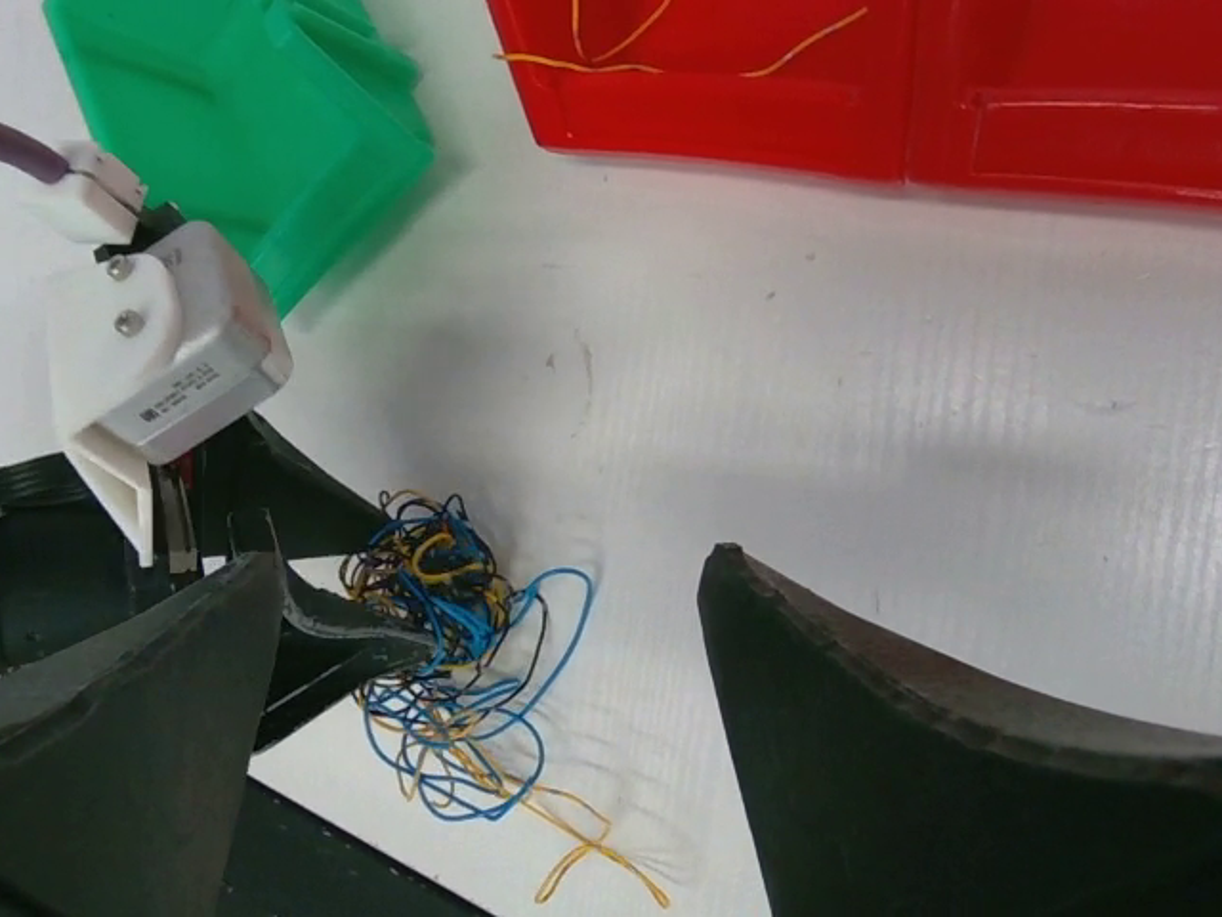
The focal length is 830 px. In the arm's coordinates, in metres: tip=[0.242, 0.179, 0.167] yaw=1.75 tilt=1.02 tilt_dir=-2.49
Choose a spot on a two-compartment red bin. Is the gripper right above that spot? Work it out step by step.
Two-compartment red bin: at (1075, 96)
Going straight down, the gripper lands at: (768, 510)
Gap right in the picture ≈ 0.084 m
Gap up in the picture ≈ 0.099 m
Picture right, in the arm's axes = (cos(yaw), sin(yaw)) = (cos(1.75), sin(1.75)) = (-0.178, 0.984)
Picture up, in the arm's axes = (-sin(yaw), cos(yaw)) = (-0.984, -0.178)
Move = gap right · picture right + gap up · picture up = 0.084 · (-0.178, 0.984) + 0.099 · (-0.984, -0.178) = (-0.112, 0.065) m
Target = tip + move = (0.242, 0.179) + (-0.112, 0.065) = (0.130, 0.244) m
Length of the move = √((-0.112)² + 0.065²) = 0.129 m
Lined up (within 0.02 m)? 0.129 ≥ 0.02, so no
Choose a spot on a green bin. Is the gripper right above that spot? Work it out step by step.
Green bin: at (243, 94)
Going straight down, the gripper lands at: (768, 510)
Gap right in the picture ≈ -0.263 m
Gap up in the picture ≈ 0.199 m
Picture right, in the arm's axes = (cos(yaw), sin(yaw)) = (cos(1.75), sin(1.75)) = (-0.178, 0.984)
Picture up, in the arm's axes = (-sin(yaw), cos(yaw)) = (-0.984, -0.178)
Move = gap right · picture right + gap up · picture up = -0.263 · (-0.178, 0.984) + 0.199 · (-0.984, -0.178) = (-0.149, -0.294) m
Target = tip + move = (0.242, 0.179) + (-0.149, -0.294) = (0.093, -0.115) m
Length of the move = √((-0.149)² + (-0.294)²) = 0.330 m
Lined up (within 0.02 m)? 0.330 ≥ 0.02, so no
